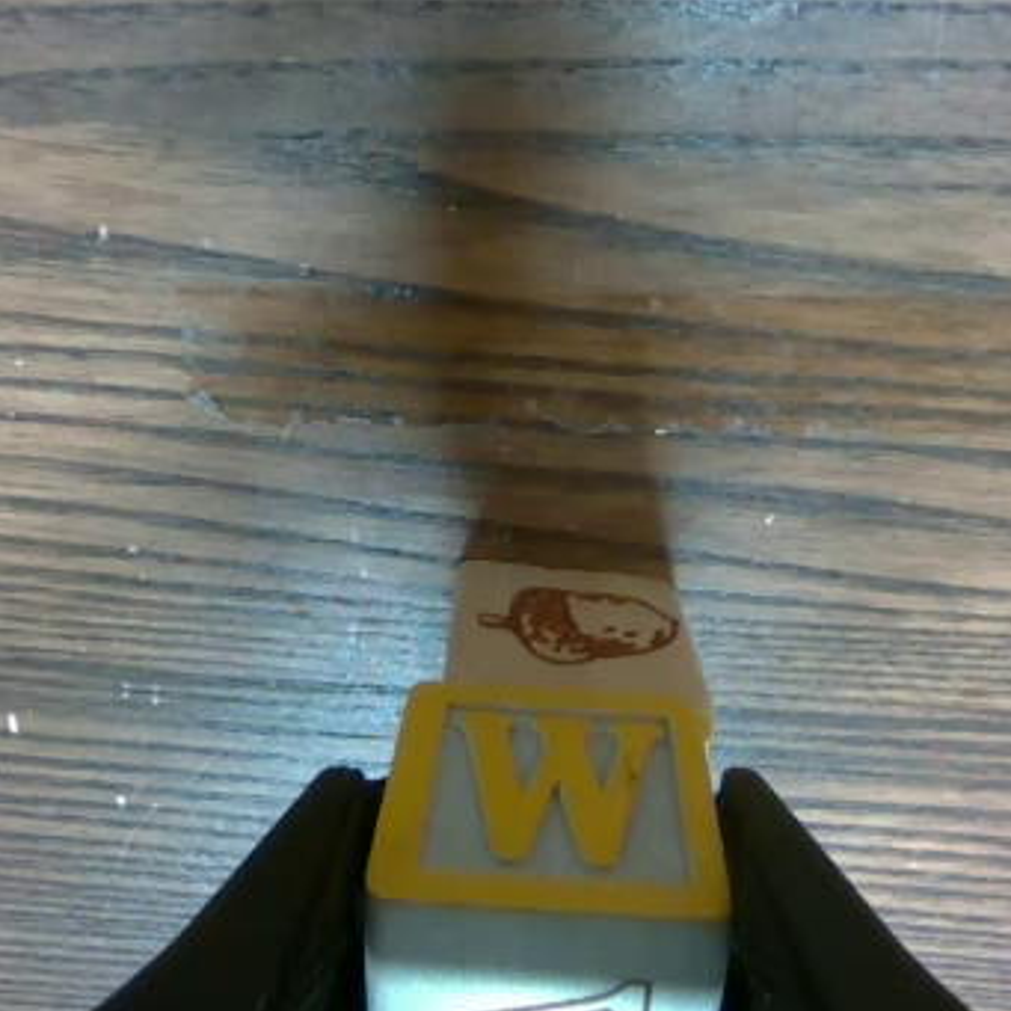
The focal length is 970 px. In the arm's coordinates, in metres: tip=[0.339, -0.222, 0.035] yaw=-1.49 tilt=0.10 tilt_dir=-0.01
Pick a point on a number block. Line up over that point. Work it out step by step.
Number block: pixel (549, 887)
Spot straight below the gripper: (506, 826)
Offset right in the picture: about 0.003 m
Offset up in the picture: about 0.006 m (measured parallel to the ground, though from here the point appears below the landing spot)
Picture right, in the arm's axes = (cos(yaw), sin(yaw)) = (cos(-1.49), sin(-1.49)) = (0.081, -0.997)
Picture up, in the arm's axes = (-sin(yaw), cos(yaw)) = (0.997, 0.081)
Move = offset right * picture right + offset up * picture up = 0.003 * (0.081, -0.997) + 0.006 * (0.997, 0.081) = (0.006, -0.003) m
New position = tip + move = (0.339, -0.222) + (0.006, -0.003) = (0.345, -0.225) m
Distance to move = sqrt(0.006^2 + (-0.003)^2) = 0.007 m
Lined up before the move (within 0.02 m)? 0.007 < 0.02, so yes
